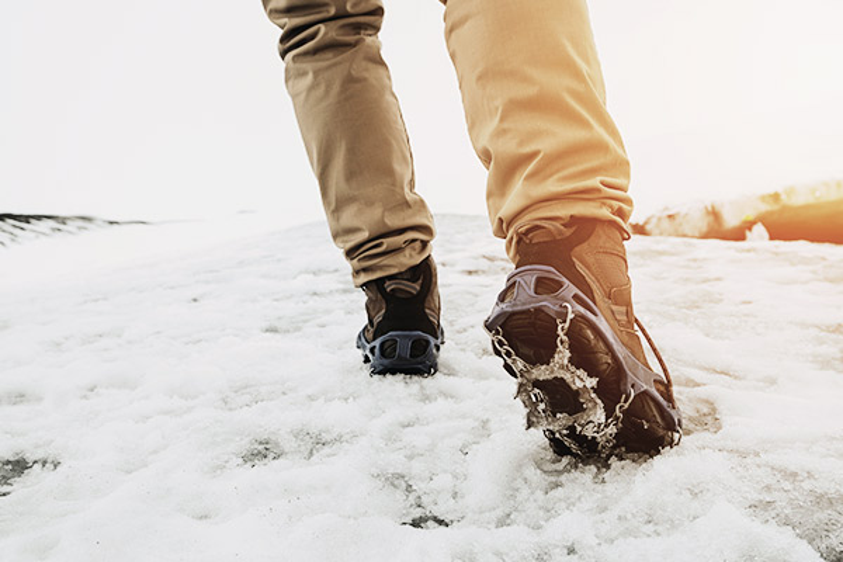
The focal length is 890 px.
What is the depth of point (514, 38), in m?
0.837
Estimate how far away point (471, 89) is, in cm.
88.1
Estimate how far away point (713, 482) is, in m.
0.793
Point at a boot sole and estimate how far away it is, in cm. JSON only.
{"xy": [586, 356], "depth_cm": 78.2}
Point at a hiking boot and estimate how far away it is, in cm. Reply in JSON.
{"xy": [580, 343], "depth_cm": 77.6}
